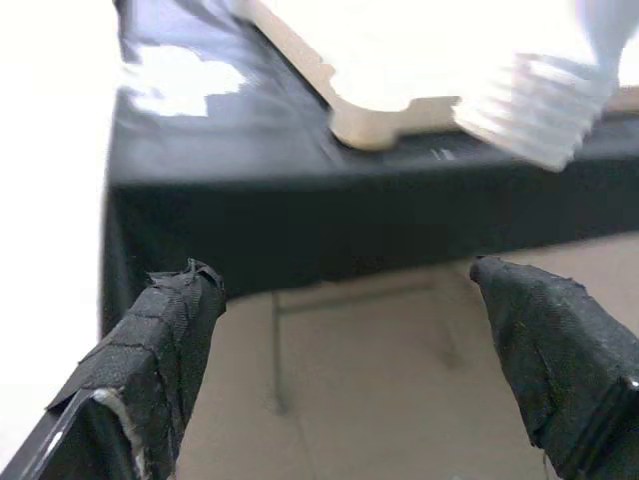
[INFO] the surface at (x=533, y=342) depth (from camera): 7.9 cm.
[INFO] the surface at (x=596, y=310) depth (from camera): 7.1 cm.
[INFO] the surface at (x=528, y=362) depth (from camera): 8.0 cm.
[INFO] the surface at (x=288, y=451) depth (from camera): 81.9 cm.
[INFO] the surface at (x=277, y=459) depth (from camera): 81.0 cm.
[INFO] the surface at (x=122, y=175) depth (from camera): 25.5 cm.
